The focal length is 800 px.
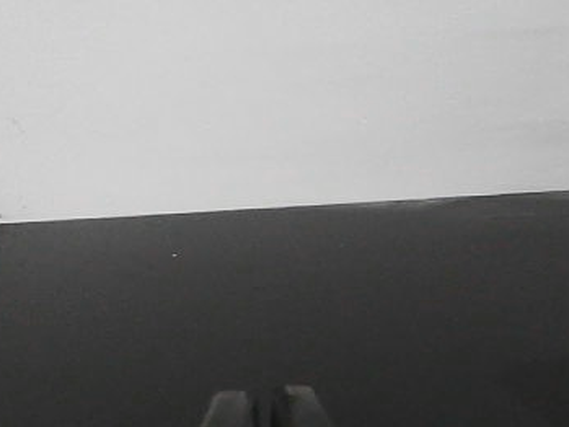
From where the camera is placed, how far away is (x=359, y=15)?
803mm

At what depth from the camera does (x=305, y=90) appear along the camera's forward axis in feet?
2.722

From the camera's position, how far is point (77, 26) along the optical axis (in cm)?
81.5

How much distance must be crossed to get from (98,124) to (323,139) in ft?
0.782

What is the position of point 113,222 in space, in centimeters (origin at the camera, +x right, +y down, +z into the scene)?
(-18.6, 1.0, 86.3)

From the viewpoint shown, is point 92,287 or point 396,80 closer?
point 92,287

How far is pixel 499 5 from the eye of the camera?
2.619ft

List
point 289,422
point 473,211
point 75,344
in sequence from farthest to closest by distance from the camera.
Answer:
point 473,211 → point 75,344 → point 289,422

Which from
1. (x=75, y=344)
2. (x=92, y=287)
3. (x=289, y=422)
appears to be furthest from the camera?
(x=92, y=287)

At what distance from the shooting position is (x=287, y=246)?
2.458 feet

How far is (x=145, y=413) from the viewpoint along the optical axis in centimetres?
49.3

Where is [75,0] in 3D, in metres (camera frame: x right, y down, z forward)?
(-0.208, -0.211, 0.806)

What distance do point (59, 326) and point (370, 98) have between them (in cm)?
39.6

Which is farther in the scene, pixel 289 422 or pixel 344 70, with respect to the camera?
pixel 344 70

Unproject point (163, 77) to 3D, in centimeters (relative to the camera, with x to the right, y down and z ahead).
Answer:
(-12.5, -14.0, 82.9)

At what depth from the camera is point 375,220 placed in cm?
80.0

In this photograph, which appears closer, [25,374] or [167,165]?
[25,374]

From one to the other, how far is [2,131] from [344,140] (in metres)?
0.365

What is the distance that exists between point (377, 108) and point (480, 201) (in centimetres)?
14.4

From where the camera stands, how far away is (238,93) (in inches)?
32.78

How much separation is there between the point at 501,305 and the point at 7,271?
44.5 cm

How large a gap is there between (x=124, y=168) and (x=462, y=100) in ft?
1.186

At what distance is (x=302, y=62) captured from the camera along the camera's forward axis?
82.0cm
